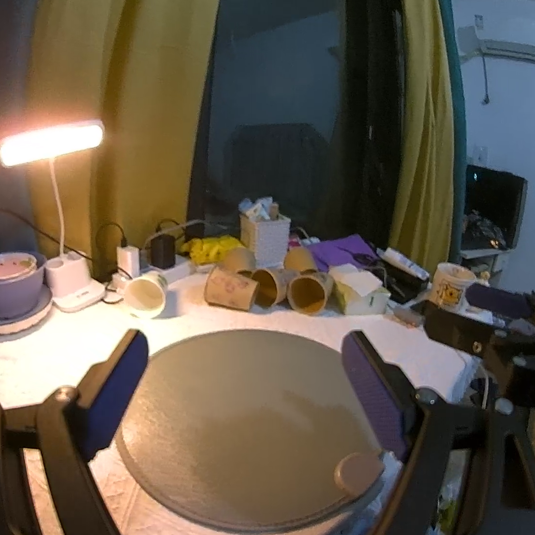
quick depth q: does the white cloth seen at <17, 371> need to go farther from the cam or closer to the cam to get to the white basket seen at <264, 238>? farther
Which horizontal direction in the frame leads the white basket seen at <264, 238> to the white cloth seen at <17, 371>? left
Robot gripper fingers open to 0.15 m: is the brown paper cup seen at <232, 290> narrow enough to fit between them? Yes
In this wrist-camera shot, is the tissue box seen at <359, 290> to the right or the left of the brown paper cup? right
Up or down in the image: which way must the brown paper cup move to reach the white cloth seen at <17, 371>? down
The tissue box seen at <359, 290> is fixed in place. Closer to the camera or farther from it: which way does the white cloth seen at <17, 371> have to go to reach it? farther
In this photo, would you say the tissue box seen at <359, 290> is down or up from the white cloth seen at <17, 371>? up
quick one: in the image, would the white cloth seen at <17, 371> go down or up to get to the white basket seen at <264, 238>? up
